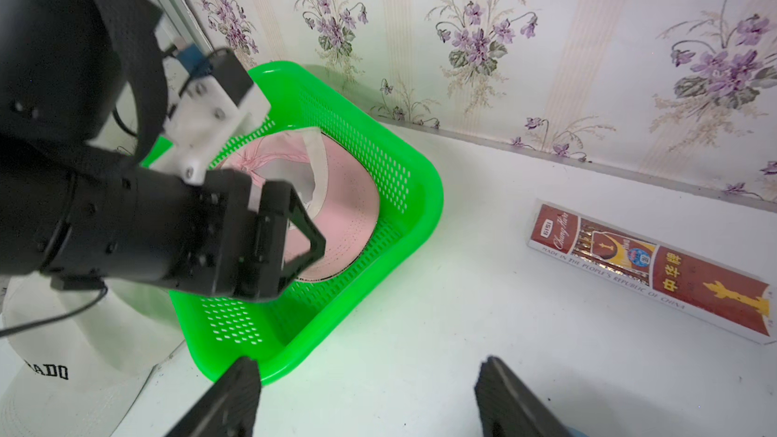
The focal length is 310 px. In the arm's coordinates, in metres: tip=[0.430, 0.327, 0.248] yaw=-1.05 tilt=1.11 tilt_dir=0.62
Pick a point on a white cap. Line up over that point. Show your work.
White cap: at (71, 381)
Going straight down, the gripper lands at: (414, 421)
Offset right in the picture ≈ -0.349 m
Offset up in the picture ≈ 0.031 m
Picture right, in the arm's axes = (cos(yaw), sin(yaw)) = (cos(-1.05), sin(-1.05)) = (0.498, -0.867)
Picture up, in the arm's axes = (-sin(yaw), cos(yaw)) = (0.867, 0.498)
Move = offset right × picture right + offset up × picture up = -0.349 × (0.498, -0.867) + 0.031 × (0.867, 0.498) = (-0.147, 0.318) m
New position = tip + move = (0.430, 0.327) + (-0.147, 0.318) = (0.283, 0.645) m
Distance to move = √((-0.147)² + 0.318²) = 0.350 m
Lined up before the move (within 0.02 m)? 0.350 ≥ 0.02, so no
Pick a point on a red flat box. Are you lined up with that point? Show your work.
Red flat box: at (652, 270)
Going straight down, the gripper lands at: (414, 421)
Offset right in the picture ≈ 0.237 m
Offset up in the picture ≈ 0.110 m
Picture right, in the arm's axes = (cos(yaw), sin(yaw)) = (cos(-1.05), sin(-1.05)) = (0.498, -0.867)
Picture up, in the arm's axes = (-sin(yaw), cos(yaw)) = (0.867, 0.498)
Move = offset right × picture right + offset up × picture up = 0.237 × (0.498, -0.867) + 0.110 × (0.867, 0.498) = (0.213, -0.151) m
New position = tip + move = (0.430, 0.327) + (0.213, -0.151) = (0.643, 0.176) m
Distance to move = √(0.213² + (-0.151)²) = 0.261 m
Lined up (within 0.02 m)? 0.261 ≥ 0.02, so no
